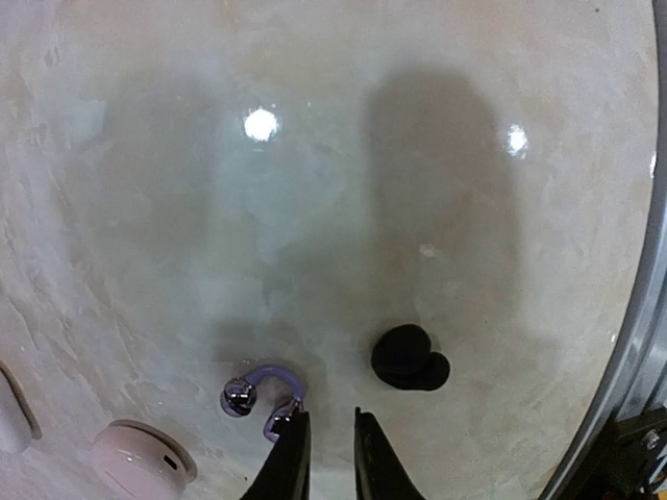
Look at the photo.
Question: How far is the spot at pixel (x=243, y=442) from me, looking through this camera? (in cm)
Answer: ~13.1 cm.

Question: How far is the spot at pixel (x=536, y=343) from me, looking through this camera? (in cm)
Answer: ~11.3 cm.

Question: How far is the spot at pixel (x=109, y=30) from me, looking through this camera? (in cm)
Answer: ~8.4 cm.

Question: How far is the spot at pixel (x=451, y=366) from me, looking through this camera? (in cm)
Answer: ~11.6 cm.

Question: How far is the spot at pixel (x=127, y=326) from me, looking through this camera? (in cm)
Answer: ~11.5 cm.

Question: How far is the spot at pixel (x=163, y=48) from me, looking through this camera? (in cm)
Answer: ~8.7 cm.

